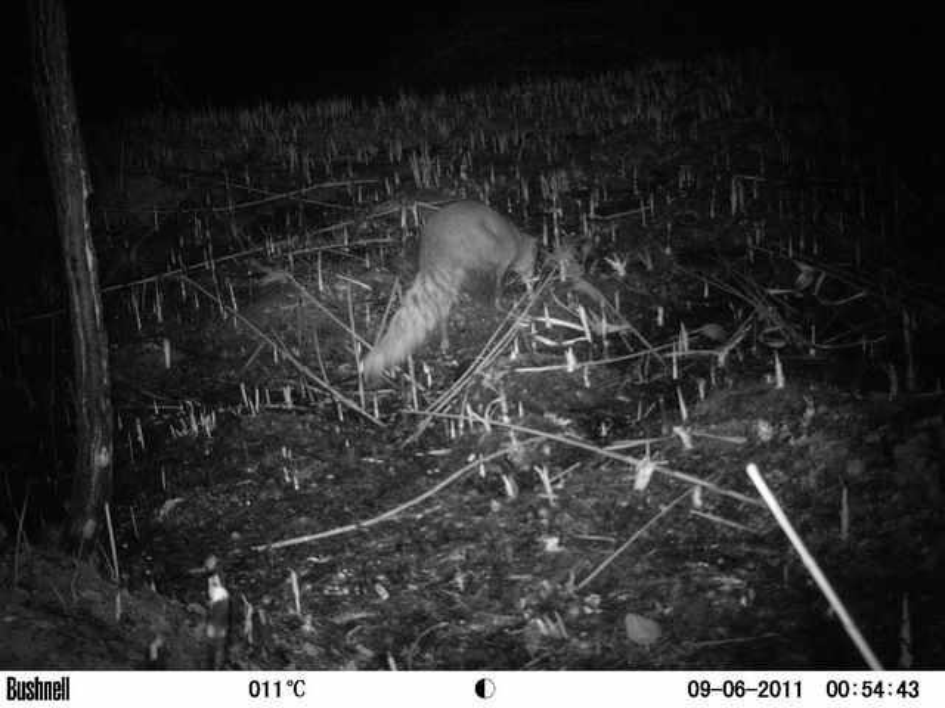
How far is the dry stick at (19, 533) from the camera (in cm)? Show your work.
Opposite edges: (28, 480), (12, 584)
Actual size ≈ 35.6 cm
Size in pixels = √((28 − 12)² + (584 − 480)²) = 105 px
Focal length ≈ 680 px
Distance from the camera = focal length × actual size / size in pixels = 680 × 35.6 / 105 = 230.6 cm
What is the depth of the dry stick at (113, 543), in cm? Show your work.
Opposite edges: (106, 502), (118, 583)
Actual size ≈ 30.3 cm
Size in pixels = √((118 − 106)² + (583 − 502)²) = 82 px
Distance from the camera = focal length × actual size / size in pixels = 680 × 30.3 / 82 = 251.3 cm
